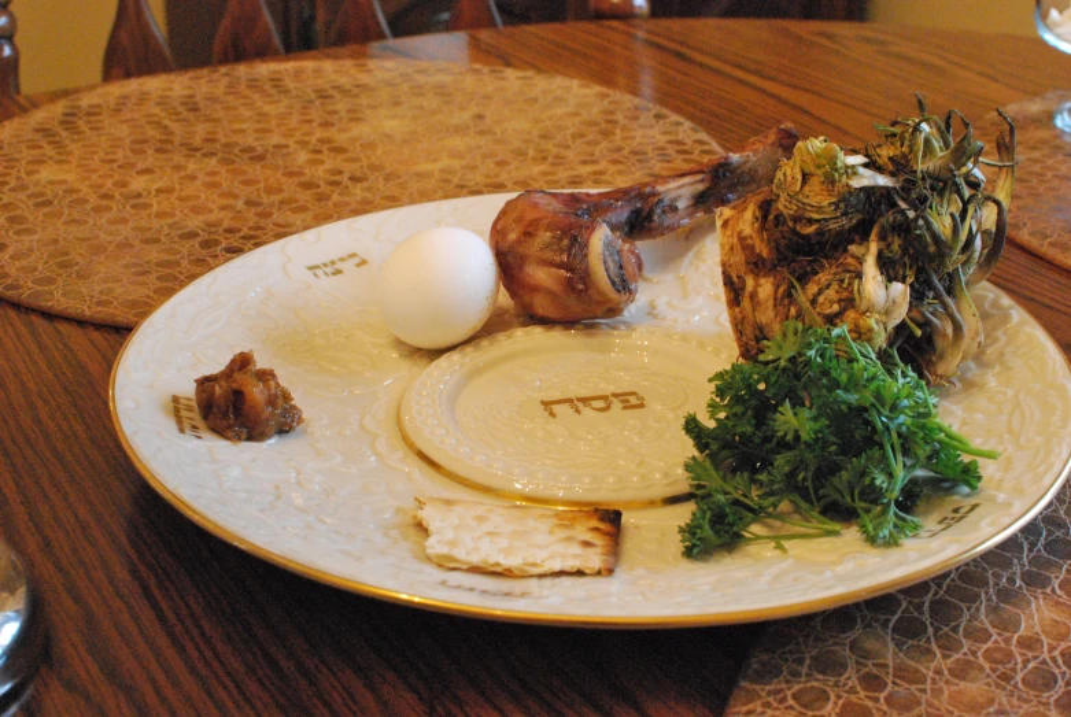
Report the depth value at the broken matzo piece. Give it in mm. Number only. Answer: 461
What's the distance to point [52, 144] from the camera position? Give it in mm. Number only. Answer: 795
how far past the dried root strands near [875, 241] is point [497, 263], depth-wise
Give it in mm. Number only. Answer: 98
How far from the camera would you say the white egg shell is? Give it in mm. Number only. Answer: 574
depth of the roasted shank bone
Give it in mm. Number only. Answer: 594
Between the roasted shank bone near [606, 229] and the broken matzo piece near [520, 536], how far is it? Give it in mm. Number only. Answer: 168
